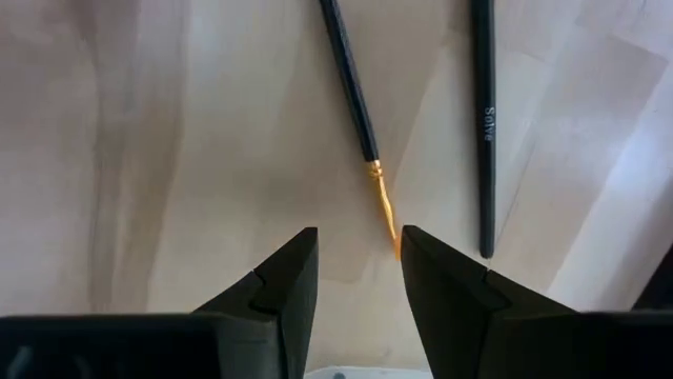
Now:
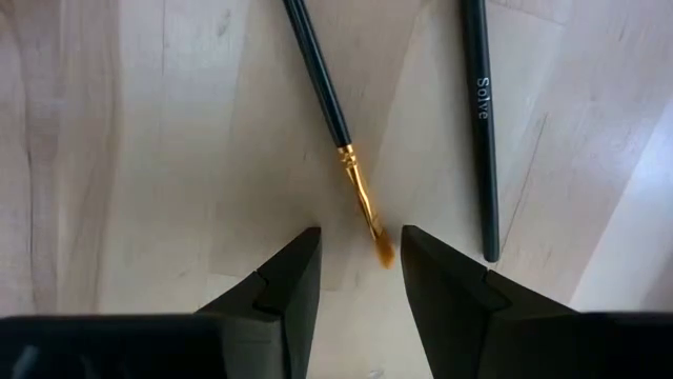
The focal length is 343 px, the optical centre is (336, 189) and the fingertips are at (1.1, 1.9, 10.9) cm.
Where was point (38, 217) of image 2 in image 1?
[101, 217]
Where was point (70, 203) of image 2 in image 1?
[131, 204]
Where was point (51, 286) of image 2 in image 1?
[106, 282]
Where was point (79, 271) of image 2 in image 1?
[132, 268]
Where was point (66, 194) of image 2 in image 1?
[128, 196]
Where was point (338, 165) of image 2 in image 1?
[366, 177]
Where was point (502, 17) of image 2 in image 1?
[505, 59]
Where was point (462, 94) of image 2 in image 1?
[471, 119]
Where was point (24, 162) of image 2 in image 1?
[93, 166]
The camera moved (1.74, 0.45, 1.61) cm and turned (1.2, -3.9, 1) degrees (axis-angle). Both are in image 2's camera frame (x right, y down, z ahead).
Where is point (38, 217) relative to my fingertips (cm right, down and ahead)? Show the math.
Same point in image 1: (101, 217)
Lens distortion: small
With the camera's turn undone = (101, 217) rotated by (-1.2, 3.9, -1) degrees = (134, 227)
Disparity in x = 134 - 38 = 96 px
Pixels from centre = 134 - 336 = -202 px
Depth = (focal length · move right - pixels from centre · move ahead) / disparity = (343 · 1.74 - (-202) · 1.61) / 96 = (596.82 - (-325.22)) / 96 = 922.04 / 96 = 9.6 cm
Right of the camera ≈ -8.5 cm
Down from the camera ≈ 0.8 cm
From the fingertips = (right, down, depth) - fingertips = (-8.5, 0.8, 9.6) - (1.1, 1.9, 10.9) = (-9.6, -1.1, -1.3) cm
Would the fingertips close on that exact spot? no
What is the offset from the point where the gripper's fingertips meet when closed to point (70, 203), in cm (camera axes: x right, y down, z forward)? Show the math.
Same point in image 1: (131, 204)
Lens distortion: small
With the camera's turn undone = (131, 204) rotated by (-1.2, 3.9, -1) degrees = (162, 214)
Disparity in x = 162 - 70 = 92 px
Pixels from centre = 162 - 336 = -174 px
Depth = (focal length · move right - pixels from centre · move ahead) / disparity = (343 · 1.74 - (-174) · 1.61) / 92 = (596.82 - (-280.14)) / 92 = 876.96 / 92 = 9.5 cm
Right of the camera = (x - centre x) · depth / focal length = (70 - 336) · 9.5 / 343 = -7.4 cm
Down from the camera = (y - centre y) · depth / focal length = (203 - 189) · 9.5 / 343 = 0.4 cm
From the fingertips = (right, down, depth) - fingertips = (-7.4, 0.4, 9.5) - (1.1, 1.9, 10.9) = (-8.5, -1.5, -1.4) cm
Would the fingertips close on that exact spot? no
